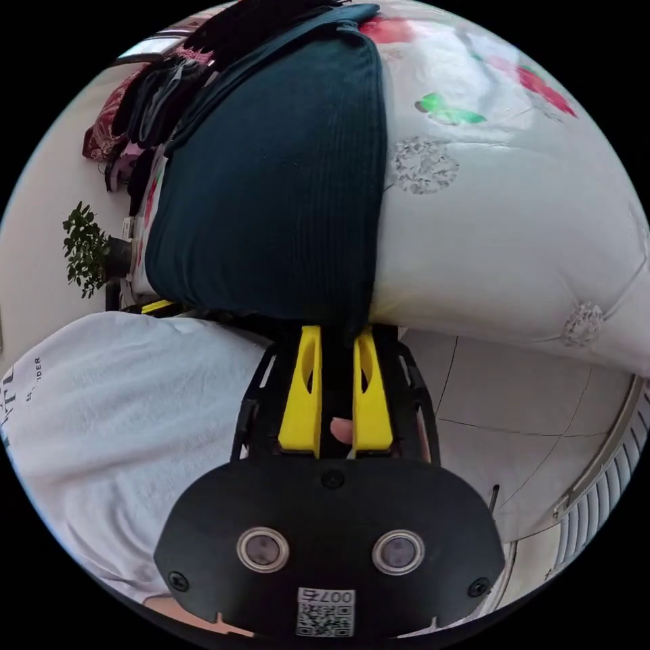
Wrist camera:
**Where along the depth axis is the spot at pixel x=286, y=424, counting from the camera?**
Approx. 6.5 cm

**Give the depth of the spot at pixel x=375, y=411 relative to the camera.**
Approx. 6.9 cm

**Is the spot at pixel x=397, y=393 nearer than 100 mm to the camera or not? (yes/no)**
Yes

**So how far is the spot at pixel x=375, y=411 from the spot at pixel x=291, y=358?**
Approx. 4.8 cm

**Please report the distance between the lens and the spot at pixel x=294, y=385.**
Approx. 7.9 cm

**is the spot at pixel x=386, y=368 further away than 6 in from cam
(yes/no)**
No

